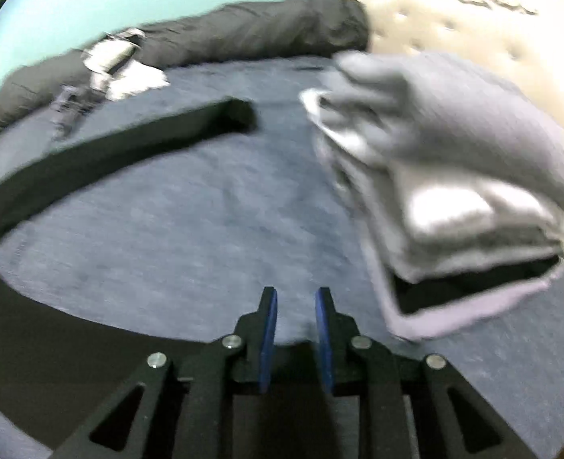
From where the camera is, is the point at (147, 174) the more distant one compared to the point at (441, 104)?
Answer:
Yes.
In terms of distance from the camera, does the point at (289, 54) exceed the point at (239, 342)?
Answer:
Yes.
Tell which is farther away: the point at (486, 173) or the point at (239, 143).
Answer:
The point at (239, 143).
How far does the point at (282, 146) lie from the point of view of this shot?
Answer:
0.37 m.
